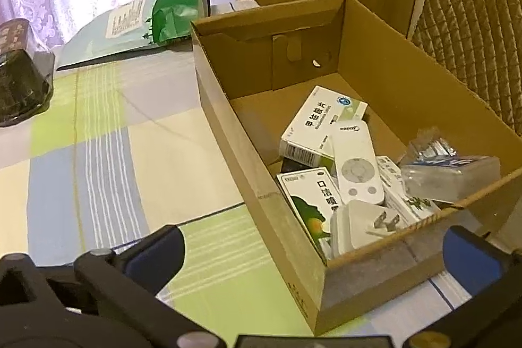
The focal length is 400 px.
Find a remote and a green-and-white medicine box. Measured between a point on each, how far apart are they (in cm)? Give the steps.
Remote: at (354, 159), depth ≈ 38.6 cm
Green-and-white medicine box: at (304, 142), depth ≈ 41.6 cm
Gap in the image plane ≈ 5.2 cm
Depth gap = 41.6 - 38.6 = 3.0 cm
Straight-line distance = √(gap in the image plane² + depth gap²) = √(5.2² + 3.0²) = 6.0 cm
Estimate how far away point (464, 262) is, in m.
0.116
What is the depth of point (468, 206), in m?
0.262
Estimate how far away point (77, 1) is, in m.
1.256
